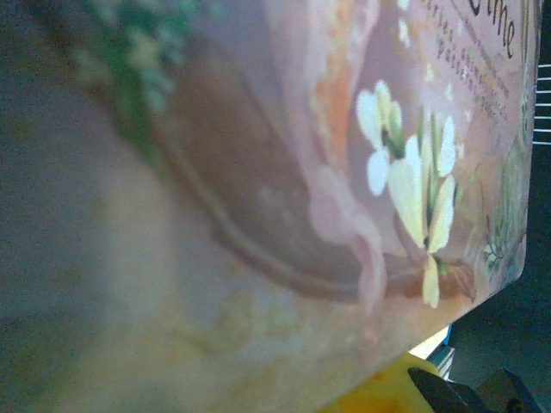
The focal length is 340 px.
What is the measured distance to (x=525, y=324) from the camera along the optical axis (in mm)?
520

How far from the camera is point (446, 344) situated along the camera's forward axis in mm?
582

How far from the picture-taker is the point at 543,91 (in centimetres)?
49.2

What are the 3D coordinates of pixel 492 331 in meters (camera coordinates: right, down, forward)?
(0.360, 0.209, 0.552)

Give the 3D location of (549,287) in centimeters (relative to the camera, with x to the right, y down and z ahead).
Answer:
(41.3, 12.3, 49.9)

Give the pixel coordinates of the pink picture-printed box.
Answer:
[258, 172]

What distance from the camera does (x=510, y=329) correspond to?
535mm

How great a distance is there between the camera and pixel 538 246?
0.507 metres

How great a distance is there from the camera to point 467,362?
0.579 meters

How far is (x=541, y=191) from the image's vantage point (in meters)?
0.501

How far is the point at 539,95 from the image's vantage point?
0.496 meters
